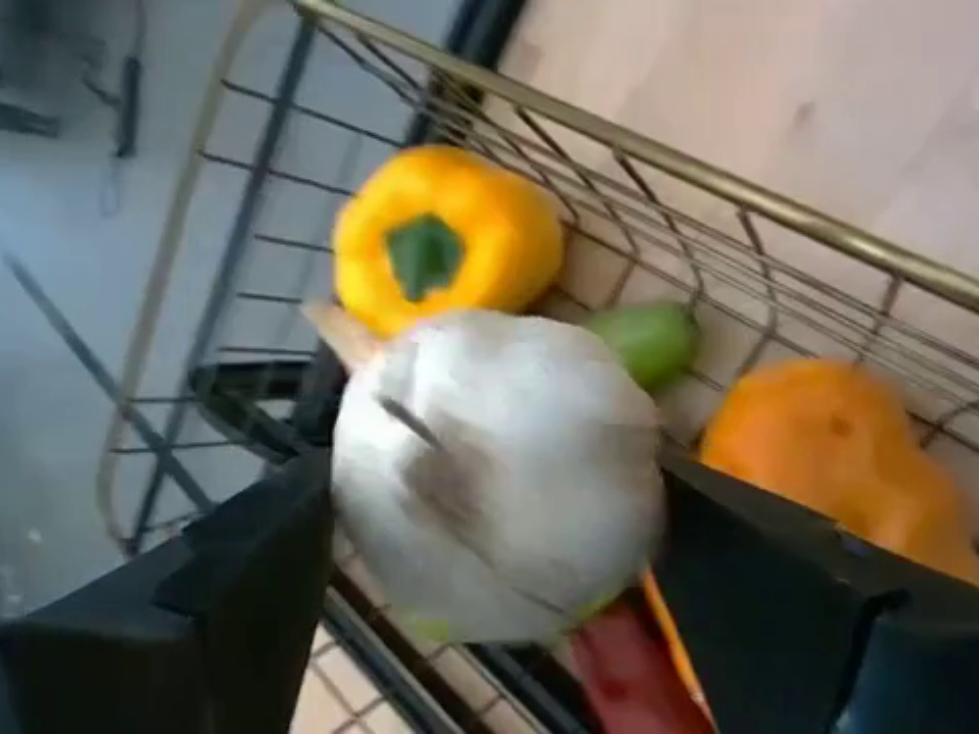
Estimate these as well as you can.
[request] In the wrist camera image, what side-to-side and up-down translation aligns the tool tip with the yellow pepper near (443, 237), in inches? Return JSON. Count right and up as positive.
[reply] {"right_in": -0.1, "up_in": 0.9}
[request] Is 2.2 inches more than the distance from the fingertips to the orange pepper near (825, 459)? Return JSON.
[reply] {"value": false}
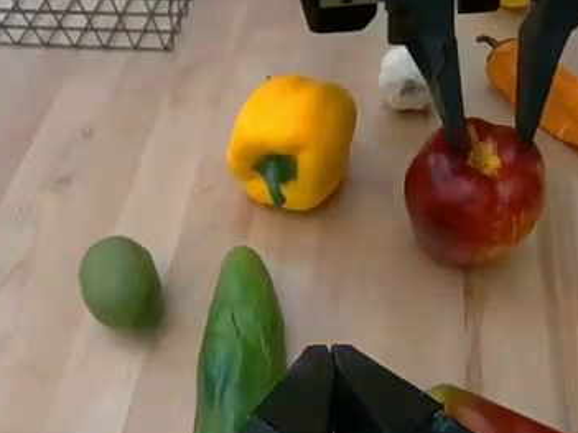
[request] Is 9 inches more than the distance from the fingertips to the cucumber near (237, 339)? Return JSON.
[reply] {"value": true}
